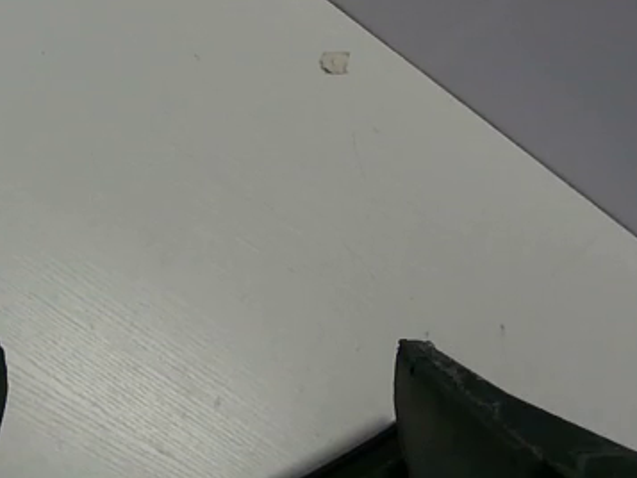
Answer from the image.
Looking at the spot at (213,359) and the spot at (548,275), the one further back is the spot at (548,275).
Between the spot at (264,63) and the spot at (24,193), the one more in the foreground is the spot at (24,193).
Relative to the camera, the spot at (125,134) sits at a depth of 51 centimetres.
